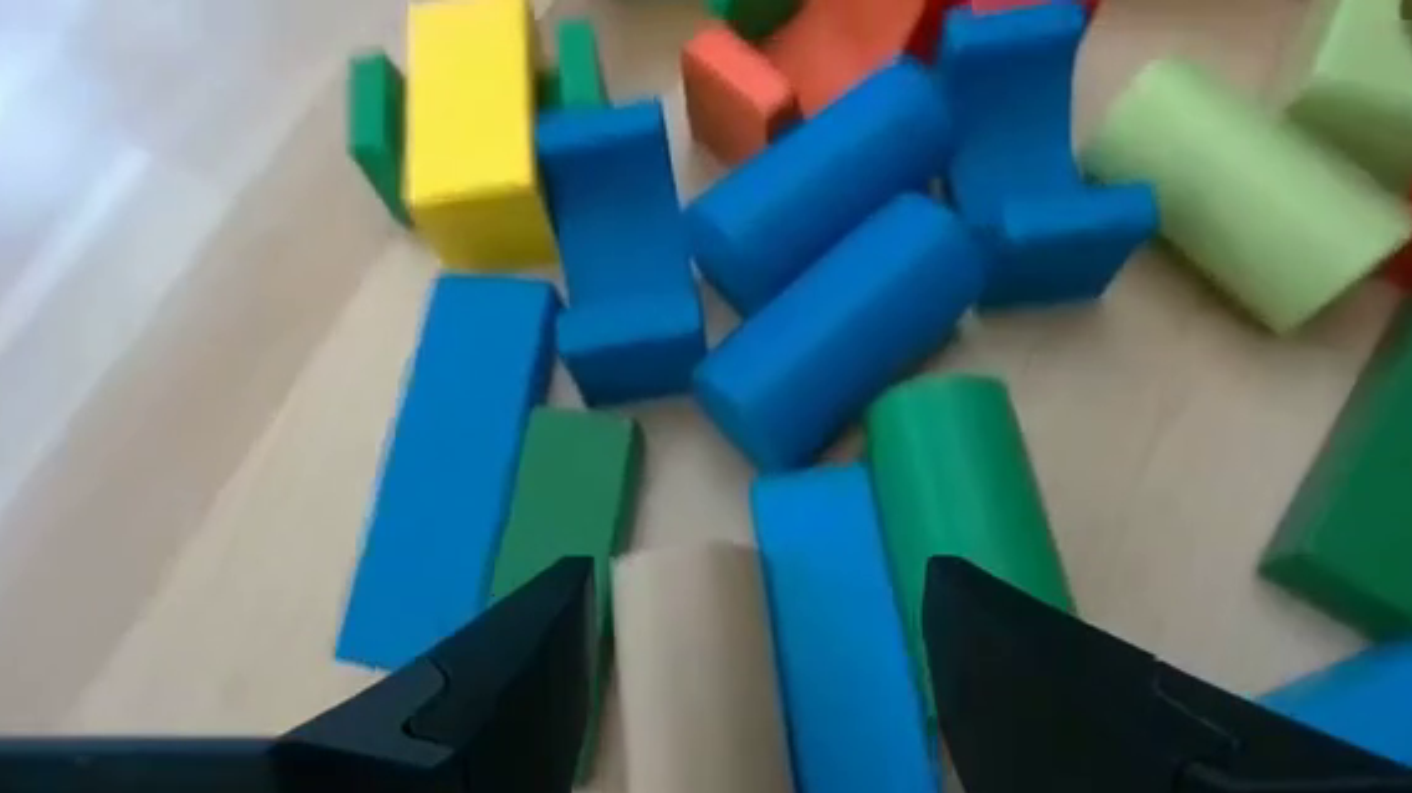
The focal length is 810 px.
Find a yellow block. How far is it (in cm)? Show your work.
Position in the image: (473, 190)
Edges: (409, 141), (533, 128)
Span in pixels = √((533 − 409)² + (141 − 128)²) = 125 px
Real span ≈ 2.9 cm
Distance from the camera = focal length × real span / span in pixels = 810 × 2.9 / 125 = 18.8 cm
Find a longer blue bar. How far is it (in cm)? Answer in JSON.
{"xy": [485, 356], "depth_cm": 17.9}
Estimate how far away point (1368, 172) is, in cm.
16.8
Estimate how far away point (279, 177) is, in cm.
22.2
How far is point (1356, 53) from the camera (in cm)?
16.6
